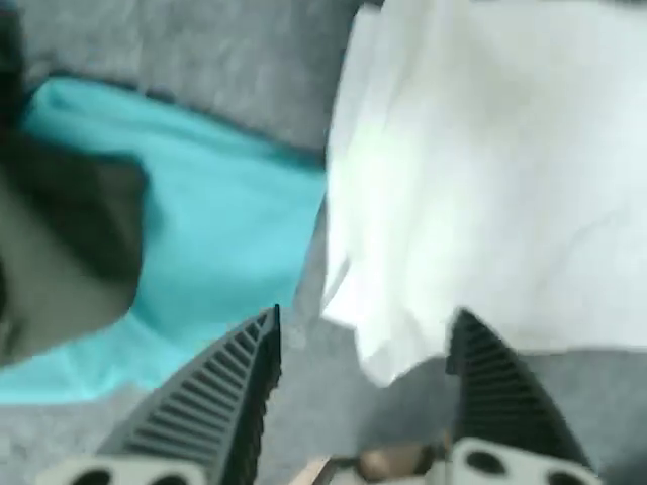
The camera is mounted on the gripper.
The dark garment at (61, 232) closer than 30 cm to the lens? yes
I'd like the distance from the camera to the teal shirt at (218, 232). Depth: 18.5 cm.
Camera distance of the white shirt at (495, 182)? That's 19.0 cm.
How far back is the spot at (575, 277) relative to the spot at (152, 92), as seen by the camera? It's 4.5 cm farther away.
